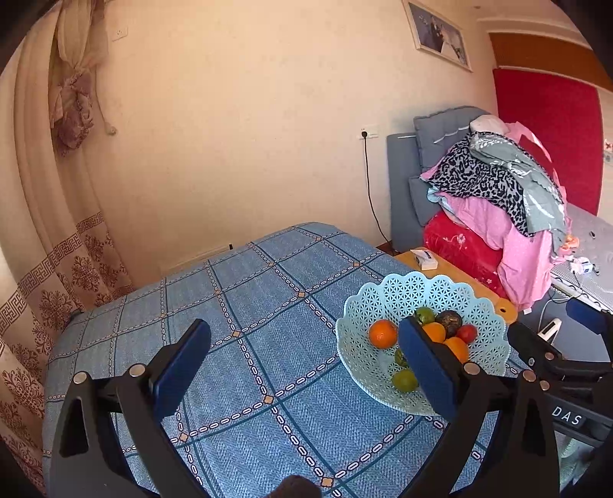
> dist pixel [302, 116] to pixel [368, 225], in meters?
0.85 metres.
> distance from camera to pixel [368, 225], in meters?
1.59 metres.
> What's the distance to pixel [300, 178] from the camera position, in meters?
1.24 metres.
